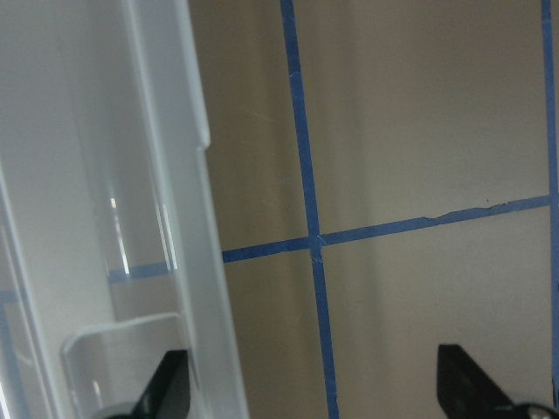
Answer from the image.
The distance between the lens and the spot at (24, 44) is 10.8 inches.
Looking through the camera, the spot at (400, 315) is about 14.3 inches away.
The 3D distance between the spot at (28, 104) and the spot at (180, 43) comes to 4.5 inches.
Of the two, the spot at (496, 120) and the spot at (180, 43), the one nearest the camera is the spot at (180, 43).
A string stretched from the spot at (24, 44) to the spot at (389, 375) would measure 15.5 inches.
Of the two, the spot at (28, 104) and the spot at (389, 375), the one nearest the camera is the spot at (28, 104).
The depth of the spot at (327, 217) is 13.3 inches.
